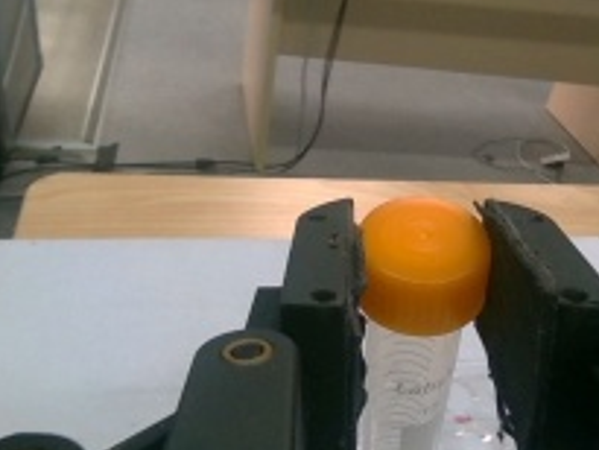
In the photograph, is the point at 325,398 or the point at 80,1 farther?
the point at 80,1

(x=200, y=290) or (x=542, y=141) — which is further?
(x=542, y=141)

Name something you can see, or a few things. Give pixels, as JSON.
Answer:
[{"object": "orange-capped tube", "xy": [407, 334]}]

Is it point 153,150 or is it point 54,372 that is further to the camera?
point 153,150

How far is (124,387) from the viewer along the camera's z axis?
0.295 m

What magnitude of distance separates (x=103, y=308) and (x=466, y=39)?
1423 millimetres

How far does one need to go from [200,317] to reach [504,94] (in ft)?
7.804

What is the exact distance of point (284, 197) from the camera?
47.5 centimetres

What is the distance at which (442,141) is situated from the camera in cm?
207.8

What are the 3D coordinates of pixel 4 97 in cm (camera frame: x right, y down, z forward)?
(-64.0, -27.7, 144.9)

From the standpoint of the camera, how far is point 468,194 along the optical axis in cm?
51.4

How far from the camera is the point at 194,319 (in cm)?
33.5

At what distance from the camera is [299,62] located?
170.5 cm

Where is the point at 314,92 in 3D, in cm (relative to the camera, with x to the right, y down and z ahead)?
(4.6, -38.3, 185.0)

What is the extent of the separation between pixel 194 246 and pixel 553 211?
0.979ft

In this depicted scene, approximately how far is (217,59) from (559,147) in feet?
4.145

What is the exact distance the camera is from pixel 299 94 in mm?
1834

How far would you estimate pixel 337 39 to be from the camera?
60.21 inches
